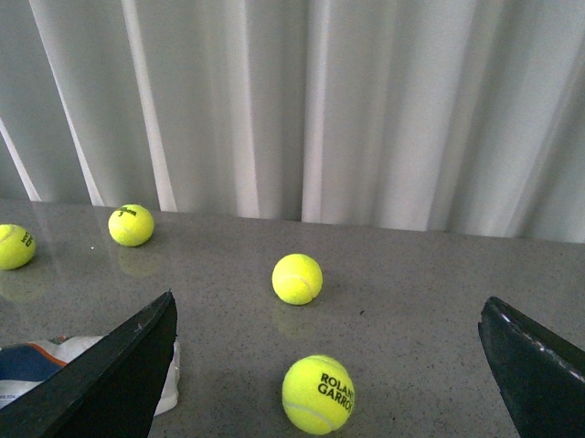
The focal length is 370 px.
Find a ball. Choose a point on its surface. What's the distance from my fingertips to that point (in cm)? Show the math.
Where the fingertips would meet: at (321, 305), depth ≈ 10.0 cm
Ball: at (317, 387), depth ≈ 30.8 cm
Forward = object depth - fingertip depth = 30.8 - 10.0 = 20.8 cm
Right of the fingertips ≈ 1.3 cm
Down from the fingertips ≈ 11.7 cm
Total distance = √(forward² + right² + down²) = √(20.8² + 1.3² + 11.7²) = 23.9 cm
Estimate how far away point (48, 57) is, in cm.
57.1
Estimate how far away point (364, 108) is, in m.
0.593
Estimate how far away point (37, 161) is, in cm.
70.2
